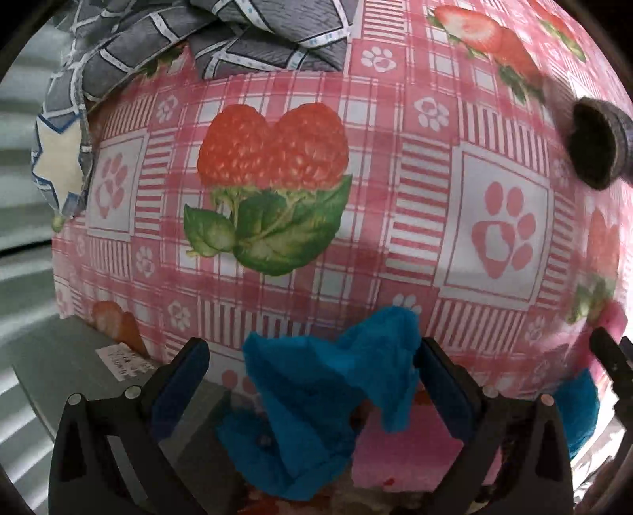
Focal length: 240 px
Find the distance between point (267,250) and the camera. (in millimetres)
~110 mm

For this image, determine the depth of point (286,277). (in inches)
~4.4 in

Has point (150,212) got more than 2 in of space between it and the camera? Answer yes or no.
yes

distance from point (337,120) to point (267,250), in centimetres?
~6.9 cm

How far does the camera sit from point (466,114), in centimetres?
~8.2 cm

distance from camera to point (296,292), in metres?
~0.112 m

